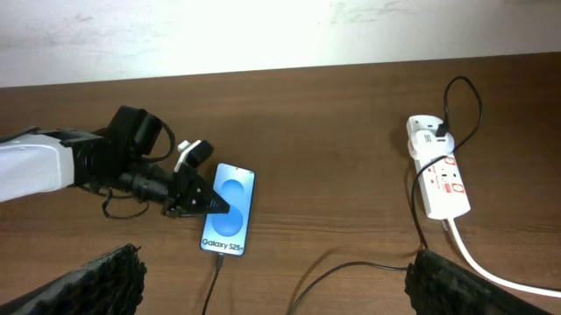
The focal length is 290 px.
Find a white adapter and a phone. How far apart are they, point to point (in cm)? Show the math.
White adapter: pixel (443, 189), depth: about 47.8 cm
Phone: pixel (224, 231), depth: about 47.9 cm
Difference across the image: about 37.5 cm
Depth difference = 47.9 - 47.8 = 0.1 cm
Distance = sqrt(difference across the image^2 + depth difference^2) = sqrt(37.5^2 + 0.1^2) = 37.5 cm
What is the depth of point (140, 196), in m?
0.439
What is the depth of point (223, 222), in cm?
48.4
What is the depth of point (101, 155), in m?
0.379
